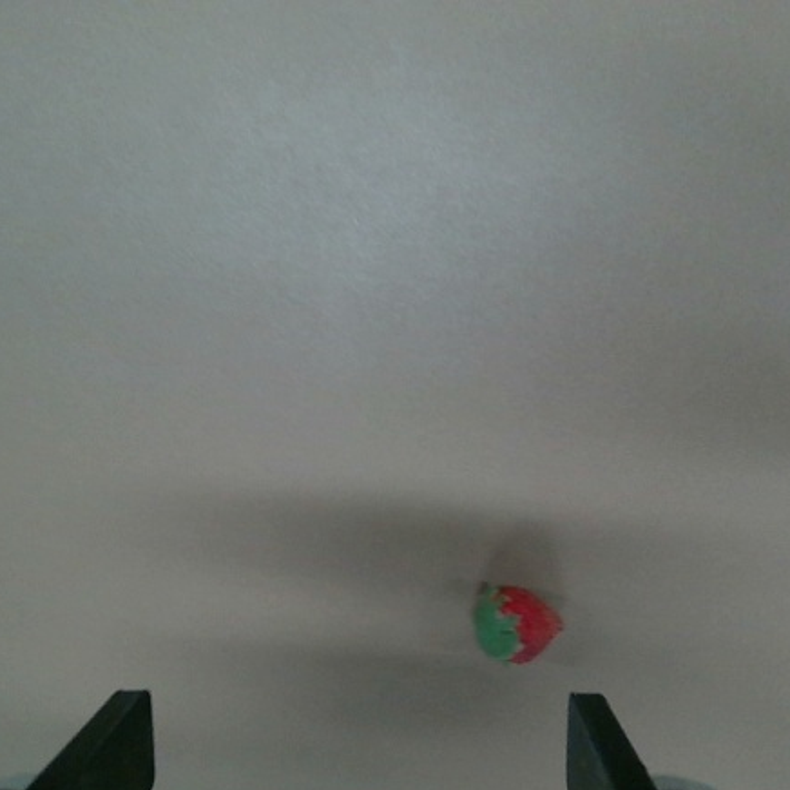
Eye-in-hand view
Q: For a two-finger grasp, how wide is the strawberry? (Unit: metres) Tell me briefly.
A: Somewhere near 0.035 meters.
